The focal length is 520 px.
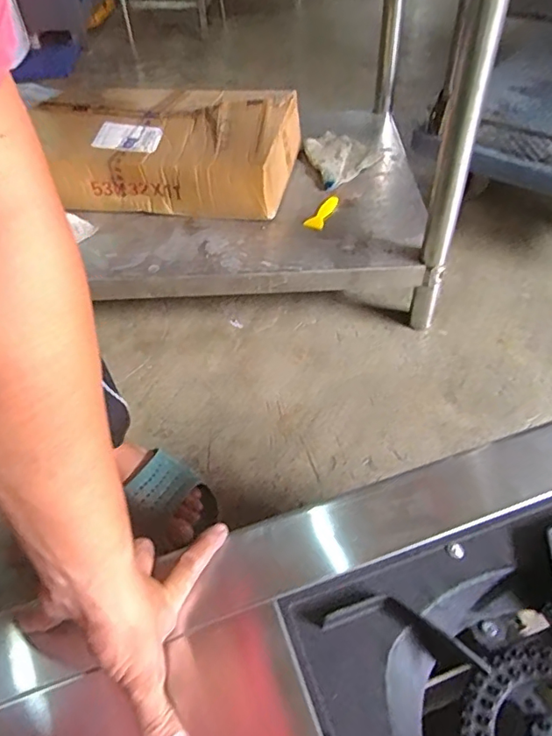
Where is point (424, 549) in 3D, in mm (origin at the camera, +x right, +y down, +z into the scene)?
(120, 147, 421)

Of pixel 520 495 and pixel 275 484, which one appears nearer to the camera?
pixel 520 495

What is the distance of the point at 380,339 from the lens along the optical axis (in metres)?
1.024

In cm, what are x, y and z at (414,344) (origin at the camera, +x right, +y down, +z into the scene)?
(26.6, -4.5, 100.7)

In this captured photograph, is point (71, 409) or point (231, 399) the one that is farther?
point (231, 399)

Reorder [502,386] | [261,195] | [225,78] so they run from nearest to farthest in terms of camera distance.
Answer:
[502,386] < [261,195] < [225,78]

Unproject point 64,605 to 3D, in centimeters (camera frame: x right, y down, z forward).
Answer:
(-12.7, 14.2, 31.2)

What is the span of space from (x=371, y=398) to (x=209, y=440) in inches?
11.62

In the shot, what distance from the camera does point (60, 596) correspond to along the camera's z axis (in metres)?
0.307

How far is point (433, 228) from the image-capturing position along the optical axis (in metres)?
0.879

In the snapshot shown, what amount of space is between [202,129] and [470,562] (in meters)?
0.927

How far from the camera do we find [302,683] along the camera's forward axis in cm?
35.6

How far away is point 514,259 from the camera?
1.183 m

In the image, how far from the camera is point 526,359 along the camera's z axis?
96.2 centimetres

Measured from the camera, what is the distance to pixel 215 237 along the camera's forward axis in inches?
40.12

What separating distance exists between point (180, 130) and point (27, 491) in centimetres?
95.0

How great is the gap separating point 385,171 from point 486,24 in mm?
514

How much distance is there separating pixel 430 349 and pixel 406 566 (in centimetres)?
64.2

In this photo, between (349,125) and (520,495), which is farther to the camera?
(349,125)

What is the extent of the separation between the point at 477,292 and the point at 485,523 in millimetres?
797

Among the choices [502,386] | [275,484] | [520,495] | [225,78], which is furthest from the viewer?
[225,78]

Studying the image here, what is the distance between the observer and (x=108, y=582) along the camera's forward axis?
30.5cm

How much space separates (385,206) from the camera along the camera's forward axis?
3.525 ft
